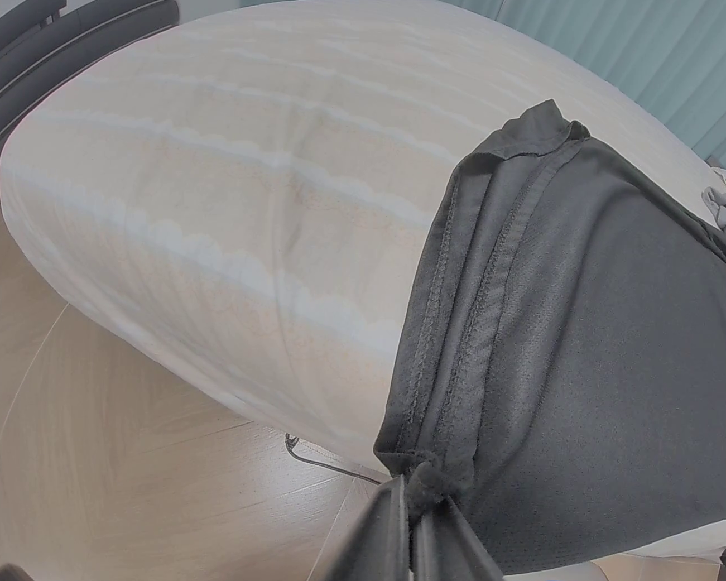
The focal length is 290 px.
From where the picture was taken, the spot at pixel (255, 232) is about 6.0 inches away.
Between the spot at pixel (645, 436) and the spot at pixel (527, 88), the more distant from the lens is the spot at pixel (527, 88).
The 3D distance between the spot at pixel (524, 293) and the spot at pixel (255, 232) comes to 5.8 inches.
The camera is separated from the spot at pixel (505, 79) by 13.7 inches.
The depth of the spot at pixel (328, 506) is 16.5 inches.
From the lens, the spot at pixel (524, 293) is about 5.5 inches away.
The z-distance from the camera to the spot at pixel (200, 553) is 13.5 inches.
